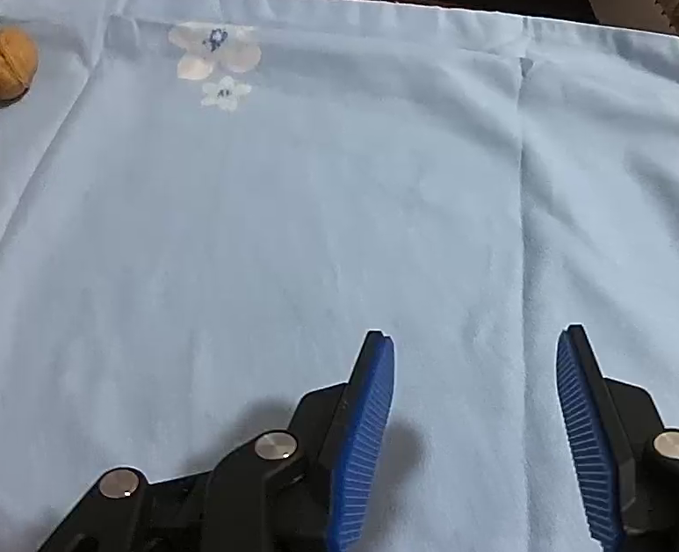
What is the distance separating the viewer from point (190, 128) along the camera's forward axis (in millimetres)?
215

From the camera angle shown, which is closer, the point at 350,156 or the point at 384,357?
the point at 384,357

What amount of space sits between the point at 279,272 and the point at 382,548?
9.4 cm

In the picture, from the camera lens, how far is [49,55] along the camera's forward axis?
0.230 meters

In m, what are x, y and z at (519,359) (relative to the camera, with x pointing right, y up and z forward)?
(0.058, -0.028, 0.170)

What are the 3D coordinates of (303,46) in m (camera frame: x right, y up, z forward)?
(-0.020, 0.103, 0.231)

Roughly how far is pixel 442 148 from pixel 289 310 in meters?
0.094

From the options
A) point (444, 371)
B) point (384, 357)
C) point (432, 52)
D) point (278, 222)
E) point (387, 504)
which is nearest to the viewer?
point (384, 357)

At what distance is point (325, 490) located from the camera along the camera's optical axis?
0.078m

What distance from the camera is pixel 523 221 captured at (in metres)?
0.198

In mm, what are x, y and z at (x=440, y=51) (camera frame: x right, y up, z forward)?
(44, 104, 233)

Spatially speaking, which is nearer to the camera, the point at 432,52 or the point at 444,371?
the point at 444,371

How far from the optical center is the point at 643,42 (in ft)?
0.766

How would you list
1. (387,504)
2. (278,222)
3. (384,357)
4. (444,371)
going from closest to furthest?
1. (384,357)
2. (387,504)
3. (444,371)
4. (278,222)

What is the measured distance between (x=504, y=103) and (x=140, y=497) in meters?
0.213

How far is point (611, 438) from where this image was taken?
0.252 feet

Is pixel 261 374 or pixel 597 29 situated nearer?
pixel 261 374

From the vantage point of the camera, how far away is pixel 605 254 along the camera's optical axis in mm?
191

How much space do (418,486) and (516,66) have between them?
0.624 feet

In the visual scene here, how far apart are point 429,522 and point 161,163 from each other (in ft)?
0.523

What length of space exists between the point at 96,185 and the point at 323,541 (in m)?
0.172

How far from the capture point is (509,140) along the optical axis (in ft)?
0.714

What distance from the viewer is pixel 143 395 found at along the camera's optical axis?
158mm
